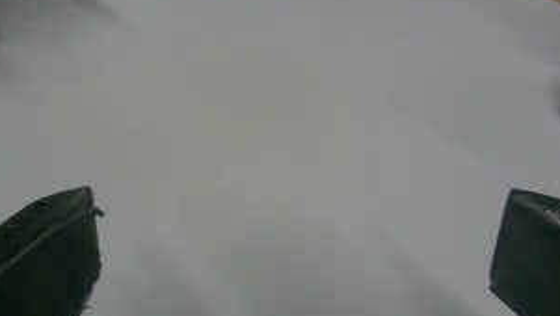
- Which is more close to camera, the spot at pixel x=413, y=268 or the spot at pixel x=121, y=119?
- the spot at pixel x=413, y=268
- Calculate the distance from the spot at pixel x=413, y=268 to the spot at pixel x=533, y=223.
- 9.4 cm
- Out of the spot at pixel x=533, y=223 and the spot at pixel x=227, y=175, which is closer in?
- the spot at pixel x=533, y=223
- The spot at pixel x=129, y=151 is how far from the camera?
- 21.0 cm
